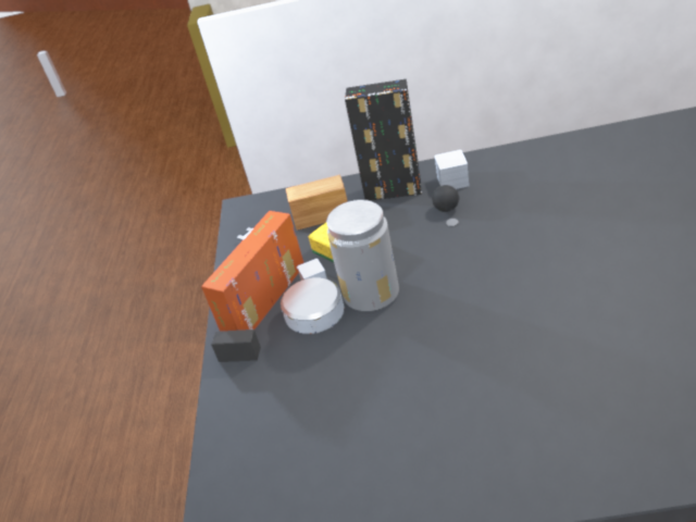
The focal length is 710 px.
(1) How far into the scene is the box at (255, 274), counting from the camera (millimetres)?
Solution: ~984 millimeters.
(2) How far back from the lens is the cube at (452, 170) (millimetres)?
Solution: ~1159 millimeters.
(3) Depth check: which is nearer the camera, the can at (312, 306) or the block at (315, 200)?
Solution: The can.
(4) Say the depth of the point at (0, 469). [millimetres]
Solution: ~1860 millimeters.
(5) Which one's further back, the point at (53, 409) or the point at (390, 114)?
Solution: The point at (53, 409).
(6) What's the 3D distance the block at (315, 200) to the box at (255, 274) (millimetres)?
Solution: ~213 millimeters.
